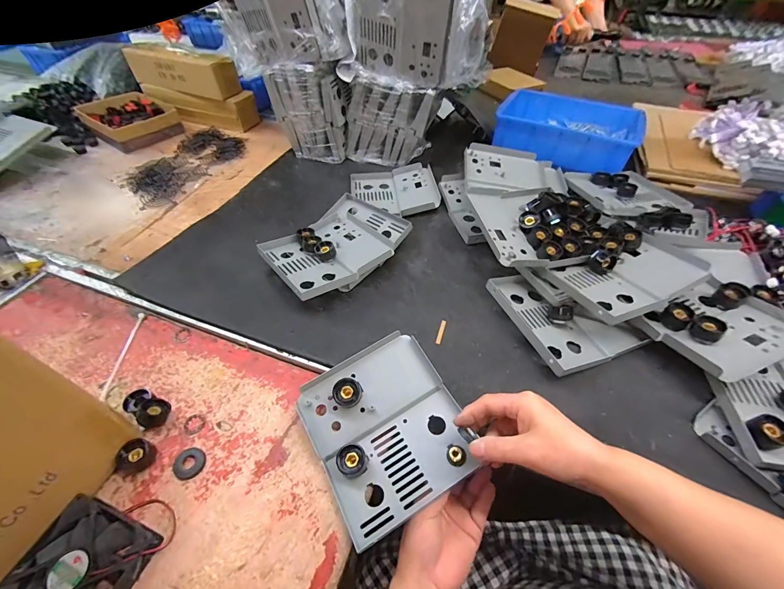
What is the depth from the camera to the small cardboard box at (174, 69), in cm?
90.2
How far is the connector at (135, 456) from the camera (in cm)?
35.4
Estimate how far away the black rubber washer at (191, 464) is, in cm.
36.0
